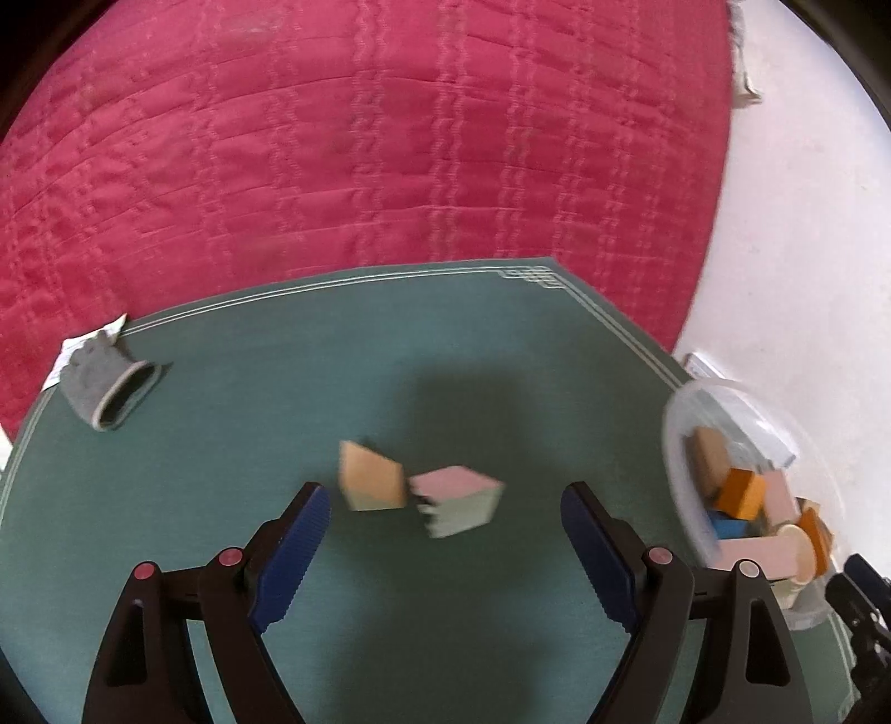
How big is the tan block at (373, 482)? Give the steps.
Physical size ≈ 3.2 cm
Edge pixels: (373, 450), (373, 510)
Apparent size = 510 − 450 = 60 px
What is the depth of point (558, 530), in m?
0.170
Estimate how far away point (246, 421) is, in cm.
21.3
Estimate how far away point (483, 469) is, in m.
0.200
